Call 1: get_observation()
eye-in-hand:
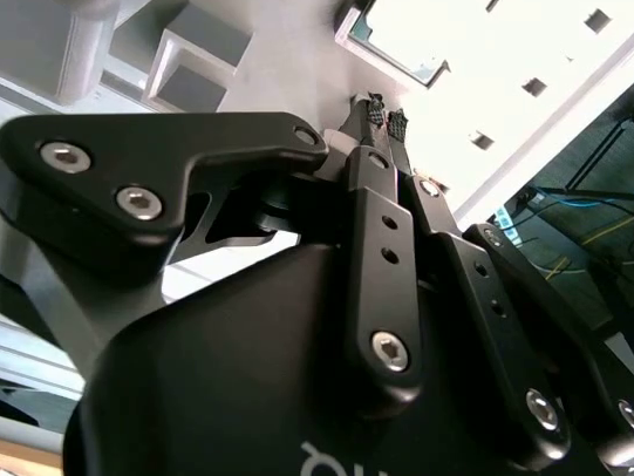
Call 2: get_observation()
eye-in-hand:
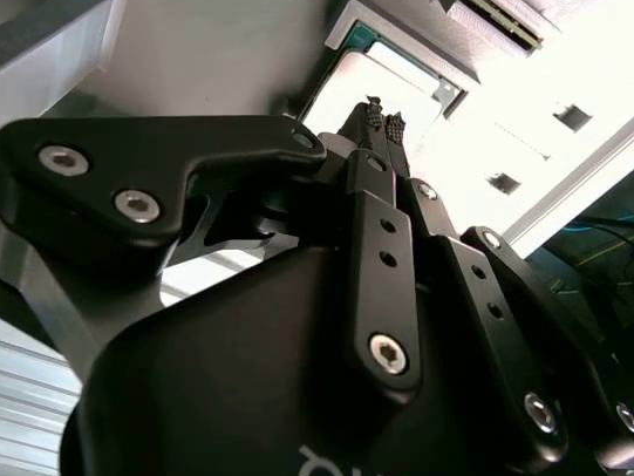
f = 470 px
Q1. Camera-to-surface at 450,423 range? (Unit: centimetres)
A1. 7.6 cm.

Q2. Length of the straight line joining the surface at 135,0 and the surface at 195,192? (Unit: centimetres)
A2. 11.1 cm.

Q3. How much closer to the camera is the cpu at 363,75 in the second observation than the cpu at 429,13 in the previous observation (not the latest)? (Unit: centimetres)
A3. 4.2 cm.

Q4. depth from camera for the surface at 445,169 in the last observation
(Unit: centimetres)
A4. 21.4 cm.

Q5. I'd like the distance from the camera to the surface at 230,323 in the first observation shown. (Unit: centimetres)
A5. 7.2 cm.

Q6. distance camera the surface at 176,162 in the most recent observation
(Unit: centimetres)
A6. 9.0 cm.

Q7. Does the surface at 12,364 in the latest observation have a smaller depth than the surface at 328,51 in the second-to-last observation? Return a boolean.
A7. False

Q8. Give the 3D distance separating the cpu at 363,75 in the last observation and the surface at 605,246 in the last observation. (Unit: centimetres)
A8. 133.2 cm.

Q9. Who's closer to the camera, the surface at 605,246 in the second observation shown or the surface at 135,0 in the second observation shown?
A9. The surface at 135,0 in the second observation shown.

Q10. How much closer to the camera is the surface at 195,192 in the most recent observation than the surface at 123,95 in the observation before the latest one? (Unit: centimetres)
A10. 16.7 cm.

